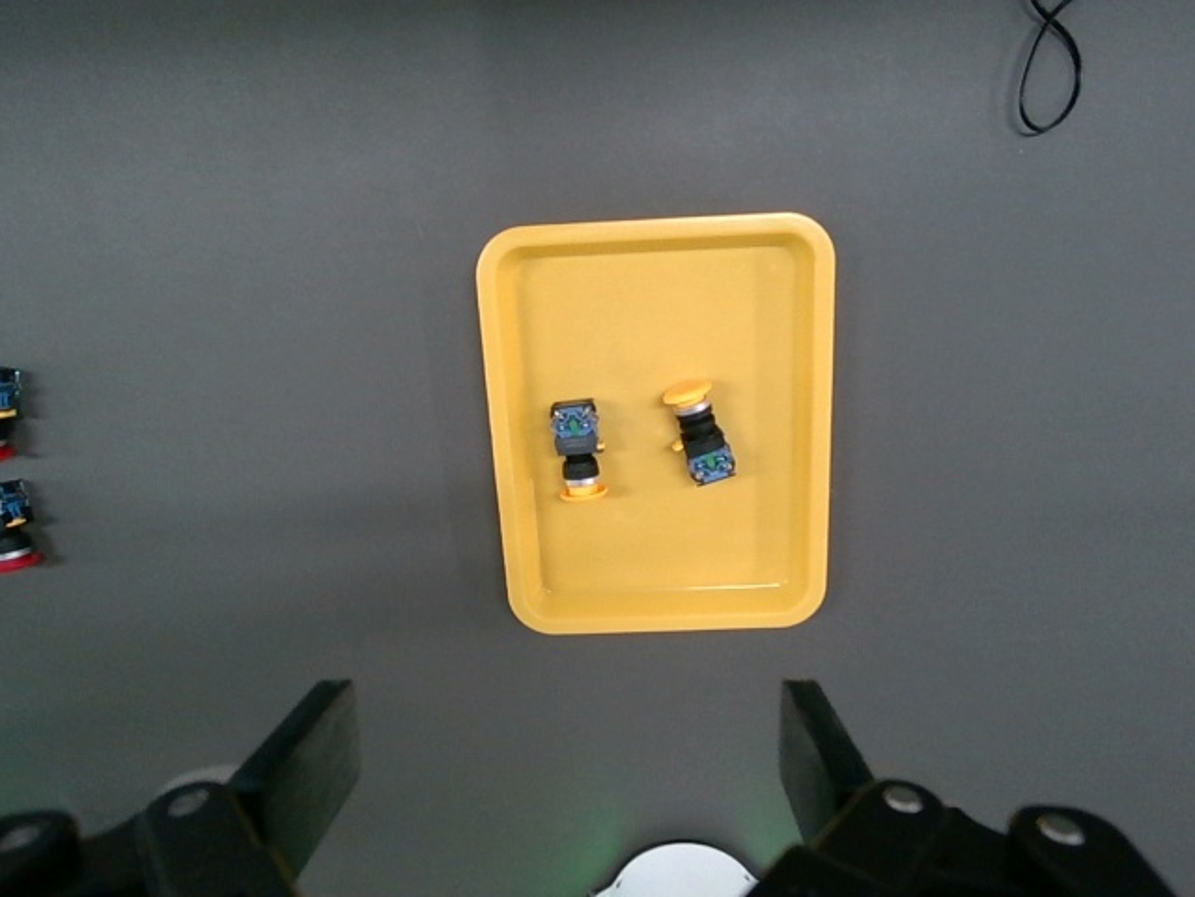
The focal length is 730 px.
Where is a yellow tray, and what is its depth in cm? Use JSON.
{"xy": [607, 313], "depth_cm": 57.1}
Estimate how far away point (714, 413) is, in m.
0.590
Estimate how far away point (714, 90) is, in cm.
52.6
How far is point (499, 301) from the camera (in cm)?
54.8
